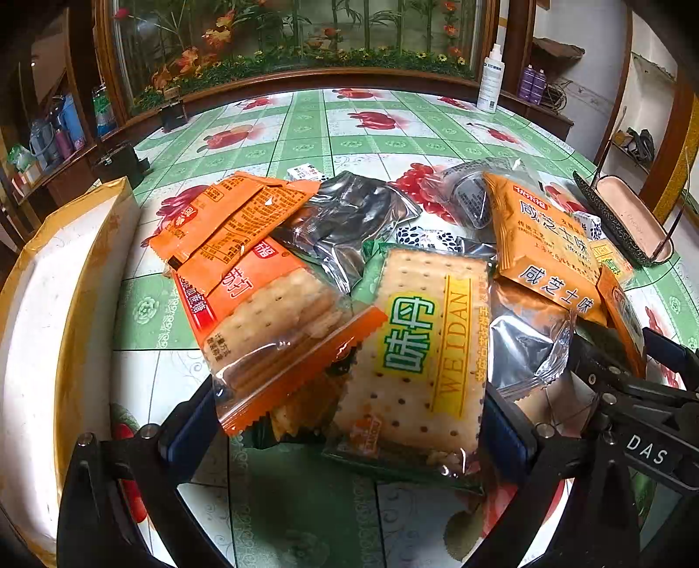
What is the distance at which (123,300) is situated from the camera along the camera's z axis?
0.457 ft

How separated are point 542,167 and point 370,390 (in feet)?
1.28

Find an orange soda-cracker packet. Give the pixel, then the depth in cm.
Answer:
(271, 323), 9.8 cm

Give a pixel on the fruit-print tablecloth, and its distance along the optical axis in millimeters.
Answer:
(306, 131), 290 millimeters

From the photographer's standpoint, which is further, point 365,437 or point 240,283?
point 240,283

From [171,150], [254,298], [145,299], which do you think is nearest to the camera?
[254,298]

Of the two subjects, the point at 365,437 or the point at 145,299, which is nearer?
the point at 365,437

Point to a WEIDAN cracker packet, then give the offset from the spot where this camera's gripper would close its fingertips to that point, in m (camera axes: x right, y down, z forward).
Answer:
(420, 350), offset (0.025, -0.015, -0.042)

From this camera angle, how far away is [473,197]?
0.16 m

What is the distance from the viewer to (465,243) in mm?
139

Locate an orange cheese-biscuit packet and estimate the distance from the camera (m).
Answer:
(546, 245), 0.105 m

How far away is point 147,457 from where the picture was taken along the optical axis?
1.91 inches

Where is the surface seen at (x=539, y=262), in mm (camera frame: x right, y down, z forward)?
(87, -14, 99)

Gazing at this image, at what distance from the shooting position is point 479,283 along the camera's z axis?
10.4 cm

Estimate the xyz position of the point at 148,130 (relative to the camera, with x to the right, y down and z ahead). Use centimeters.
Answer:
(-95.7, -78.5, 83.7)

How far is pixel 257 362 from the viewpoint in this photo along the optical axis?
9.1 centimetres

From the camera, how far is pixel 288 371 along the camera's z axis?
9.0cm

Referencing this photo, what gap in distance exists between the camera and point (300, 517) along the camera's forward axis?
0.254 feet

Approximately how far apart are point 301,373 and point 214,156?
29.3 cm

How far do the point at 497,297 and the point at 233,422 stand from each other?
4.93 inches

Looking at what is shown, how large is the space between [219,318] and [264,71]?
1278 mm
